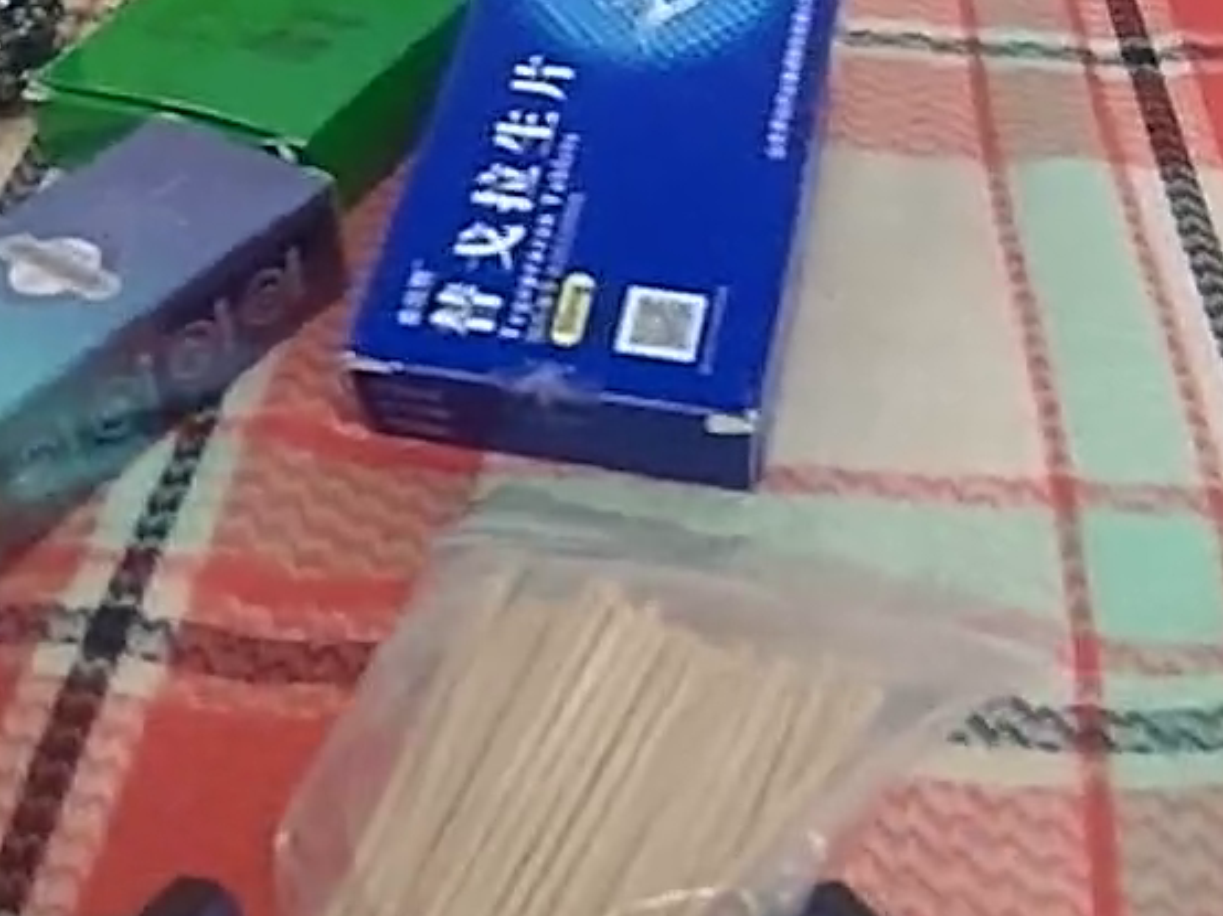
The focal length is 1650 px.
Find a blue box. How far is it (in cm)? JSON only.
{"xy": [601, 206], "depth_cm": 22.6}
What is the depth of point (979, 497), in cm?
21.6
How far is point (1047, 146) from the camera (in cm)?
27.7
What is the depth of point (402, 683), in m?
0.16
